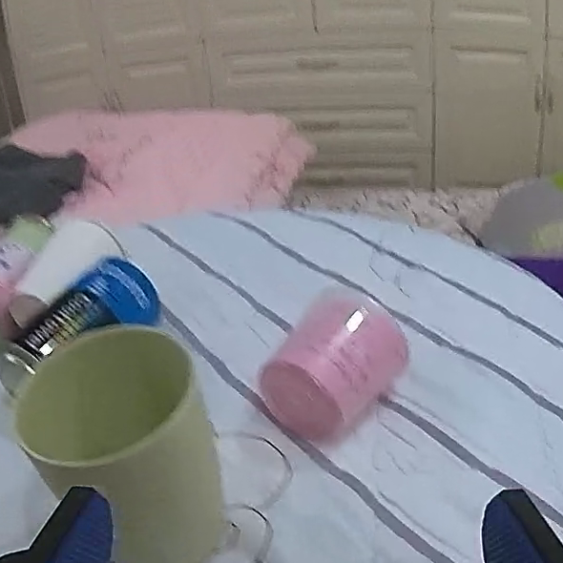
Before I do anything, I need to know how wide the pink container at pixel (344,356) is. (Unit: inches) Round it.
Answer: Looks like 2 inches.
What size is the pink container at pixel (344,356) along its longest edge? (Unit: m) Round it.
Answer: I make the pink container at pixel (344,356) about 0.09 meters.
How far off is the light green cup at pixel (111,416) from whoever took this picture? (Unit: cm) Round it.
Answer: That's 26 centimeters.
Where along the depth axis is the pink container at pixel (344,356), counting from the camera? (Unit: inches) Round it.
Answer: That's 12 inches.
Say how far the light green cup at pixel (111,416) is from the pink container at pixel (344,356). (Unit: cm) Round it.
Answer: Just about 12 centimeters.
